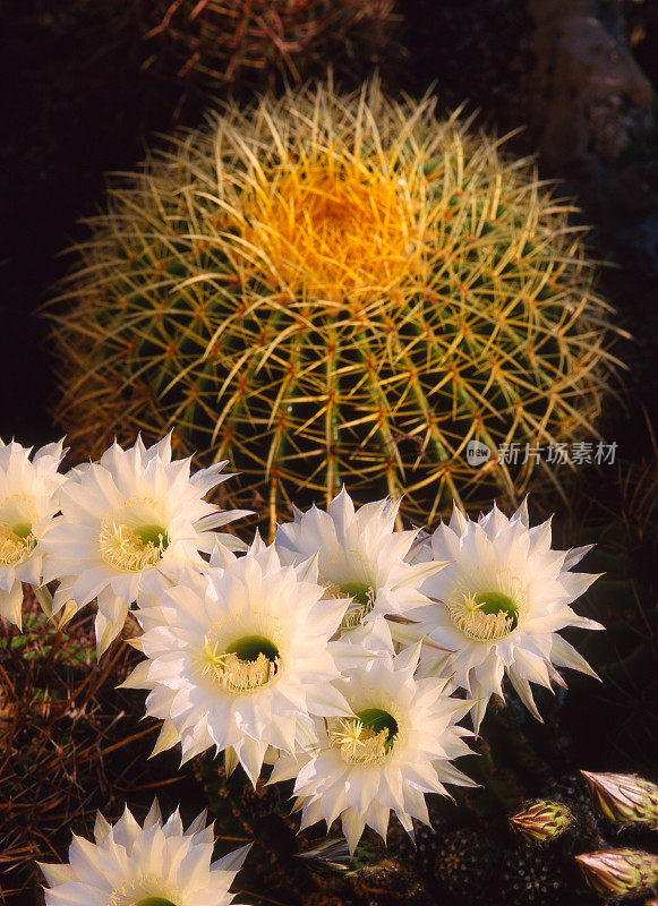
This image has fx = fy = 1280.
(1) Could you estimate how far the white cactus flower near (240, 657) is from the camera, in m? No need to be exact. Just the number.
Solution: 0.58
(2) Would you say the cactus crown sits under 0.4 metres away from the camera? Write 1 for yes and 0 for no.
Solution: 0
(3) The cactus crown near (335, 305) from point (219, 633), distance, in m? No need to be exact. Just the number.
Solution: 0.32
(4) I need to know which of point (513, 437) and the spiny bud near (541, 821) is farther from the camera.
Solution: point (513, 437)
